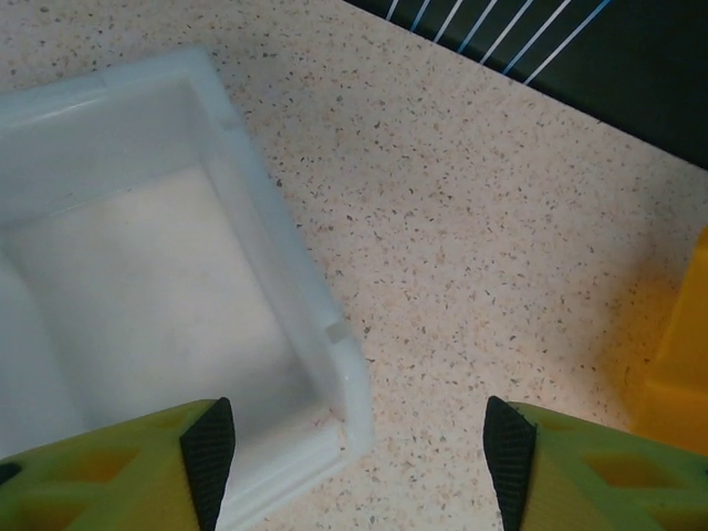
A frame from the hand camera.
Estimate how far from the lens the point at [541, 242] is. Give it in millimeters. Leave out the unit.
283

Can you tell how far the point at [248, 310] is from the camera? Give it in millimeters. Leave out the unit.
226

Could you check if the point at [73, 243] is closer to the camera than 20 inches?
yes

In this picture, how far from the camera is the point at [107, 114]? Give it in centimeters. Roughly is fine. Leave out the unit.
16

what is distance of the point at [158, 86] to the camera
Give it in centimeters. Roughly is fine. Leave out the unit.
16

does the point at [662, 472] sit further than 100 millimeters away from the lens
no

